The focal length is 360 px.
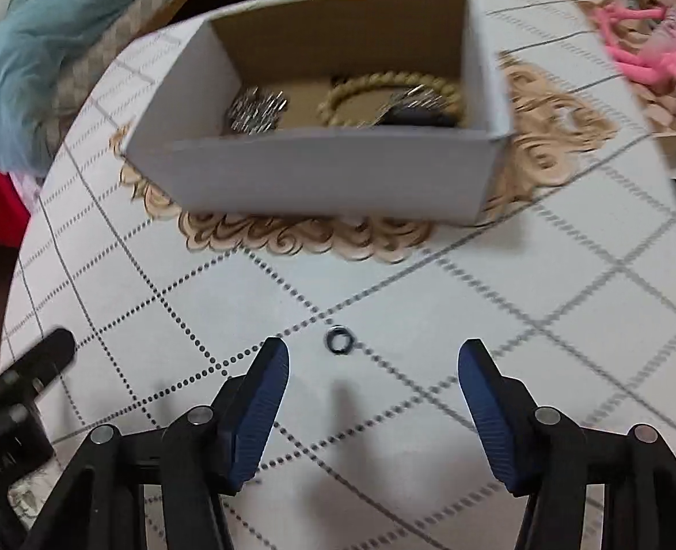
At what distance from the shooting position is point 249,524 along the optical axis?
14.8 cm

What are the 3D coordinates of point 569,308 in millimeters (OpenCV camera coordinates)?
(115, 18, 150)

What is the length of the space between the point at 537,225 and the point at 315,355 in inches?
5.27

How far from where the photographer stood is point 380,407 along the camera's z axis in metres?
0.156

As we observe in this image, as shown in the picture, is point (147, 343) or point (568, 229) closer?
point (568, 229)

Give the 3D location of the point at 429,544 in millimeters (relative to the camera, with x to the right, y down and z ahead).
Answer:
(39, 129, 129)

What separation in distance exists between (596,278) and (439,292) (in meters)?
0.088

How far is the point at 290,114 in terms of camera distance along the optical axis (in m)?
0.223

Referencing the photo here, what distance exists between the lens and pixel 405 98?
208 millimetres

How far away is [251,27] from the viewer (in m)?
0.191

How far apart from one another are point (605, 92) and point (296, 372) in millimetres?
285

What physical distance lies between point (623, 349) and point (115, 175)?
14.70 inches

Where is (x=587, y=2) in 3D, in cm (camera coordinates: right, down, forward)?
(53.3, -59.8, 45.7)

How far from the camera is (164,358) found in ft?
0.612

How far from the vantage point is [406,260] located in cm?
17.6

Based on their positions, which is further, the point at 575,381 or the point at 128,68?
the point at 128,68

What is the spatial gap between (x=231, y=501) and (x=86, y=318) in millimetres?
161

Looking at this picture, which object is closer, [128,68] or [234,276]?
[234,276]

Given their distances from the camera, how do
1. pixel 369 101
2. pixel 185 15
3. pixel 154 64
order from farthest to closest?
pixel 185 15, pixel 154 64, pixel 369 101

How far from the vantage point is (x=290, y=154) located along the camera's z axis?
0.138m

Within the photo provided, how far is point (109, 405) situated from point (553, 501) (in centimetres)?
23.8

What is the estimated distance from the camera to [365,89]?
216 millimetres

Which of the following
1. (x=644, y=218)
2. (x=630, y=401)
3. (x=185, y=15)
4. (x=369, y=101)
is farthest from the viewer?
(x=185, y=15)
